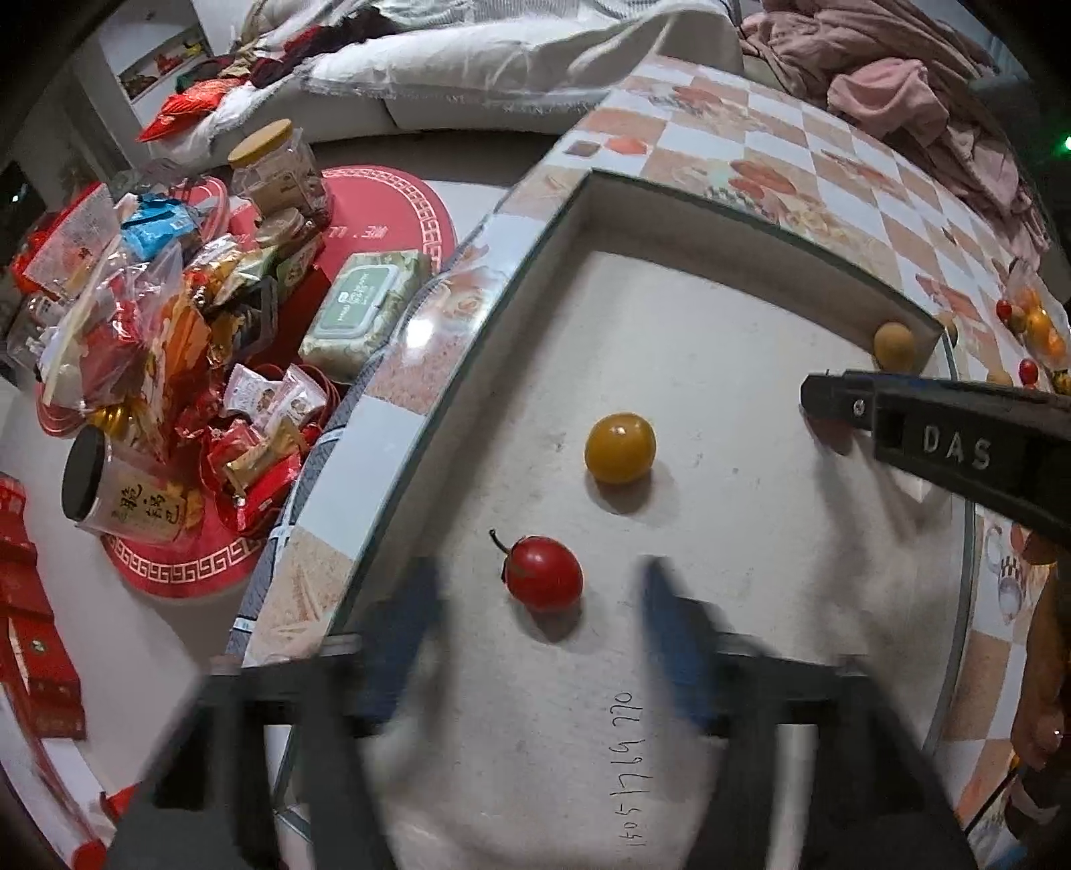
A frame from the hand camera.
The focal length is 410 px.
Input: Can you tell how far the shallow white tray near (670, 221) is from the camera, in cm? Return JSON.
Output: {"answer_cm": 17.4}
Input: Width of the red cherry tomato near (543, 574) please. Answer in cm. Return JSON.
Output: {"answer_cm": 2.4}
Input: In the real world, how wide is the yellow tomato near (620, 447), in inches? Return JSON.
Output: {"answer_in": 0.9}
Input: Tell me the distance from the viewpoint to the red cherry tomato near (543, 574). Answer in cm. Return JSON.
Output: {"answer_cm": 11.2}
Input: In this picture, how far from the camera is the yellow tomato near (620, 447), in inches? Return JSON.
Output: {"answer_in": 5.0}
